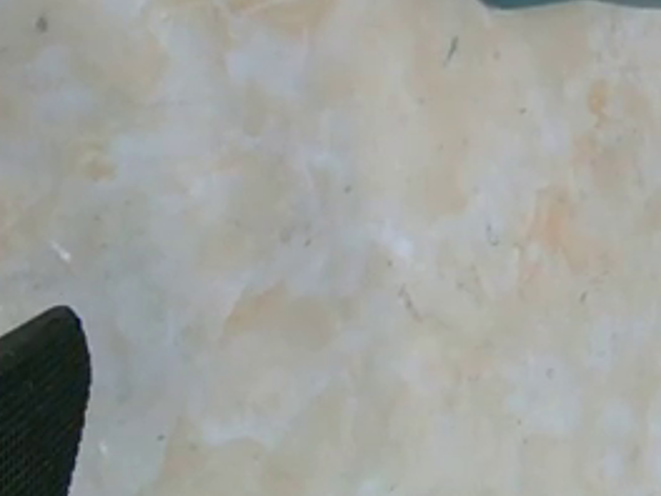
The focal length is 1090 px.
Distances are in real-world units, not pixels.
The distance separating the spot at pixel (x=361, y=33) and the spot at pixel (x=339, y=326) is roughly 7.2 centimeters.
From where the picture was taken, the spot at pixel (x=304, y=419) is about 24.7 centimeters away.
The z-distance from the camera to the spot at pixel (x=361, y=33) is 26.6 centimeters.
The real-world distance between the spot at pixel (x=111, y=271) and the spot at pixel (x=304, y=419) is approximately 6.0 centimeters.
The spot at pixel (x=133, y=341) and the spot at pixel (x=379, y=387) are 7.1 centimeters apart.
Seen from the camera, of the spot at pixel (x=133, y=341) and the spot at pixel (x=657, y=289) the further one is the spot at pixel (x=657, y=289).
